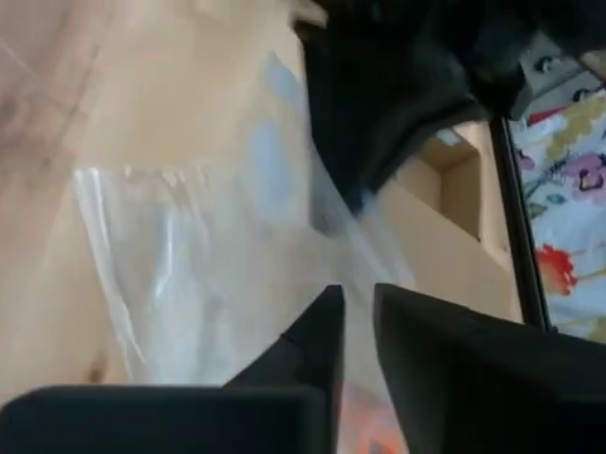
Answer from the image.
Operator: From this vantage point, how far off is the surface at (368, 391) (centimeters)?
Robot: I'd estimate 29.3 cm.
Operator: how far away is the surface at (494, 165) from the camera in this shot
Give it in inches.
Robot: It's about 20.9 in away.
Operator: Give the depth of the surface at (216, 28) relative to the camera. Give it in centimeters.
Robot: Maybe 33.9 cm.
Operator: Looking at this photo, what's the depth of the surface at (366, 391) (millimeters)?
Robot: It's roughly 293 mm from the lens.
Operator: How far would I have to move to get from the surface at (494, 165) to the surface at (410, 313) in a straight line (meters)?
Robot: roughly 0.514 m
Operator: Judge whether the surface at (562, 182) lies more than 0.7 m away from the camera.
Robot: yes
